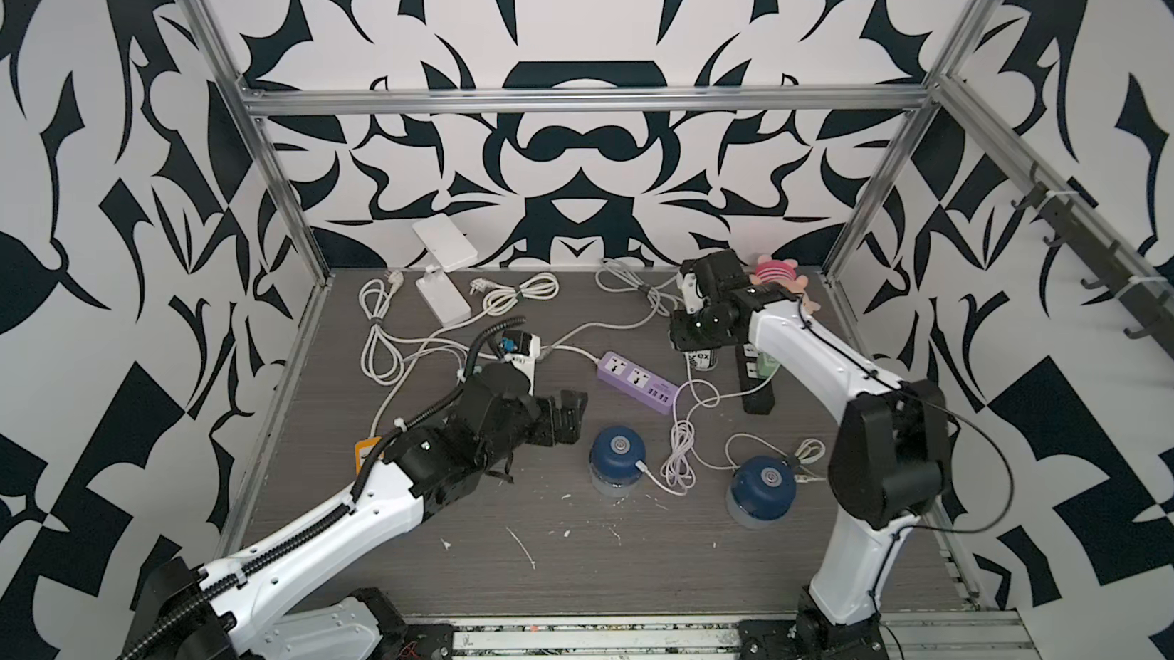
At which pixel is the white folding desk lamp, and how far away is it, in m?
(448, 250), 0.913 m
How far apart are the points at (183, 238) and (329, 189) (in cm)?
33.2
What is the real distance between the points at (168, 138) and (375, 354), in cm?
48.0
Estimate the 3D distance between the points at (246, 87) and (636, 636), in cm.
107.2
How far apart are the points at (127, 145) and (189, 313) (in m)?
0.253
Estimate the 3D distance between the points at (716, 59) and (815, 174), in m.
0.336
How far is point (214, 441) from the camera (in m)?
0.895
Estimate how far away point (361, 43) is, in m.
0.875
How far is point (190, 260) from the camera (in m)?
0.831
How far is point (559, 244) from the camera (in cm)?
121.3
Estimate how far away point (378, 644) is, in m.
0.637
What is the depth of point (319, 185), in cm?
108.2
